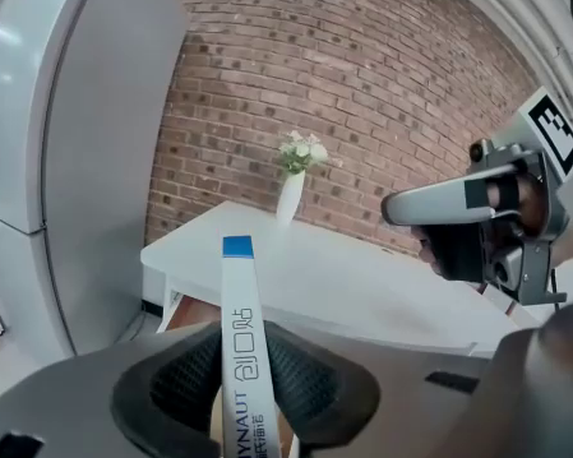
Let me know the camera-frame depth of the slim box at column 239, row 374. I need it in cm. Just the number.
8.5
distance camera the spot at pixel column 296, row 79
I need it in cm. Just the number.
69.4
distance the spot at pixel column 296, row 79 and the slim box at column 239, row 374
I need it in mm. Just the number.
928
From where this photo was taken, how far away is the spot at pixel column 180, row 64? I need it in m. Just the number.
0.610
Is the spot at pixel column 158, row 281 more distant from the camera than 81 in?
no
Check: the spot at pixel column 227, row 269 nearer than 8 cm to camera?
no
